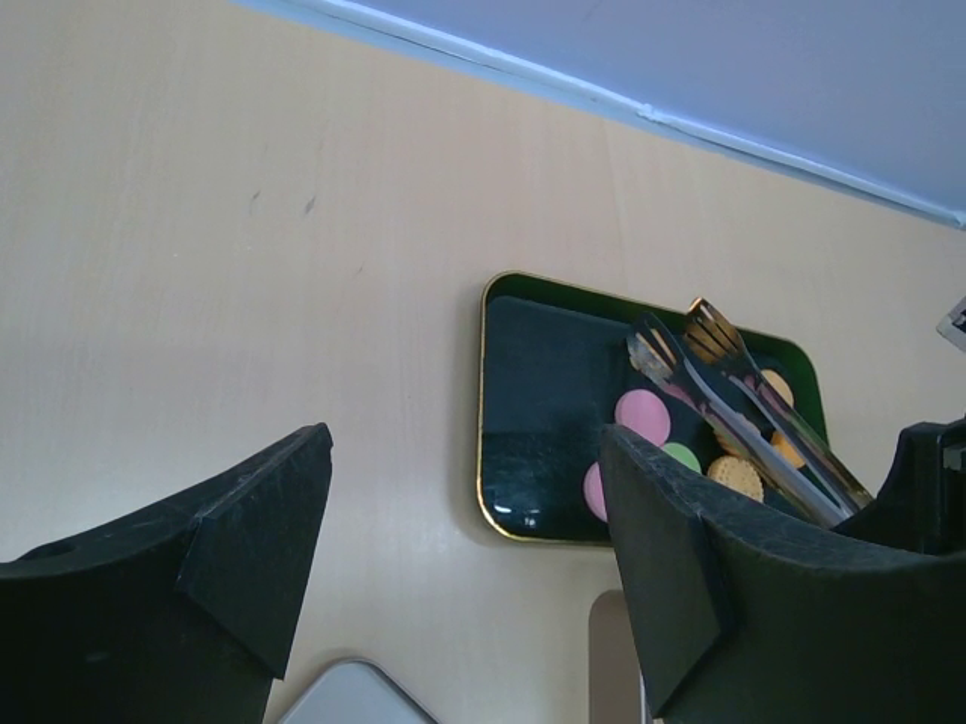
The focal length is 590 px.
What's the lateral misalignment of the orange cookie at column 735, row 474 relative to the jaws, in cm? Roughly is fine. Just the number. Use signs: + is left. -19
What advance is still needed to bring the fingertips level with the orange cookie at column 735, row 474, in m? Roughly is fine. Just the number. 0.13
